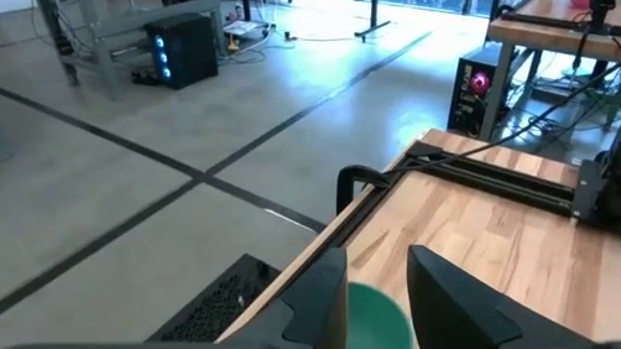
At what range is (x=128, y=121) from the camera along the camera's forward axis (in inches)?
112.94

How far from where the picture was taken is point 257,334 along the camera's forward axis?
0.060 metres

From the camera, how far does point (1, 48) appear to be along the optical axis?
14.067ft

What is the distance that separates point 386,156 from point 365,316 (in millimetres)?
1994

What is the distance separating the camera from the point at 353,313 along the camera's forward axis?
1.567 ft

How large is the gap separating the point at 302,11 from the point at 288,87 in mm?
2320

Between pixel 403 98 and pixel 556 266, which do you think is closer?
pixel 556 266

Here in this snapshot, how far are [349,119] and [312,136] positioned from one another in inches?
13.81

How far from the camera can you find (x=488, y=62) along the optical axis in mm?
2353

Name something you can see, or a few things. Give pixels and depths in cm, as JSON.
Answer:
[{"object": "black frame rail", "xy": [496, 171], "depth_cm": 76.9}]

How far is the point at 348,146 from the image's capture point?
251.6 cm

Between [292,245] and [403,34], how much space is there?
11.194 ft

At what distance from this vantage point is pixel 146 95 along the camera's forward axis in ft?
10.586

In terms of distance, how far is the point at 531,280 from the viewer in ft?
1.829

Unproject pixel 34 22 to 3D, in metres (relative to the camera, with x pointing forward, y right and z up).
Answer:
(5.089, -3.302, 1.807)

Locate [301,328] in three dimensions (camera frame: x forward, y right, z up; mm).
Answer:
(61, -1, -24)

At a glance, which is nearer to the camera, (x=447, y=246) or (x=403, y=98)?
(x=447, y=246)

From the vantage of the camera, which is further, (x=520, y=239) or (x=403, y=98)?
(x=403, y=98)
